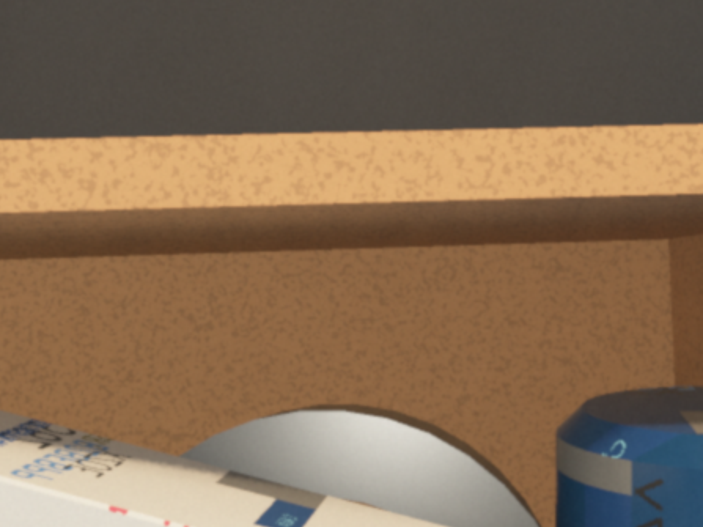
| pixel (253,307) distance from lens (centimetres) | 51 |
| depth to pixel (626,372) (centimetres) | 53 |
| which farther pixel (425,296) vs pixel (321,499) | pixel (425,296) |
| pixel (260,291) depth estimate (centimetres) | 51 |
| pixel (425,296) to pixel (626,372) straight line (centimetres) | 7 |
